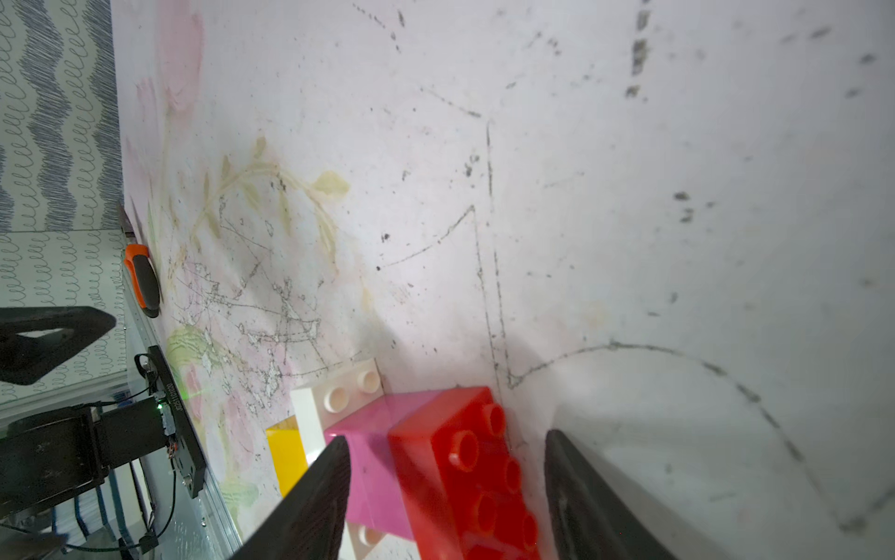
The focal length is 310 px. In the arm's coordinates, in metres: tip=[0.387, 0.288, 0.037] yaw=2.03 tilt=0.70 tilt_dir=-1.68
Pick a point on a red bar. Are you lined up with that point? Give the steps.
Red bar: pixel (464, 465)
Spot straight below the gripper: (445, 453)
Error right in the image ≈ 0.011 m
Error up in the image ≈ 0.005 m (measured in the arm's xy plane; from this camera angle, the point appears below the landing spot)
Image right, in the arm's axes = (cos(yaw), sin(yaw)) = (cos(2.03), sin(2.03)) = (-0.443, 0.896)
Image up, in the arm's axes = (-sin(yaw), cos(yaw)) = (-0.896, -0.443)
Move = error right * image right + error up * image up = 0.011 * (-0.443, 0.896) + 0.005 * (-0.896, -0.443) = (-0.009, 0.008) m
Target = tip + move = (0.387, 0.288) + (-0.009, 0.008) = (0.378, 0.296) m
Distance to move = sqrt((-0.009)^2 + 0.008^2) = 0.012 m
Lined up (within 0.02 m)? 0.012 < 0.02, so yes
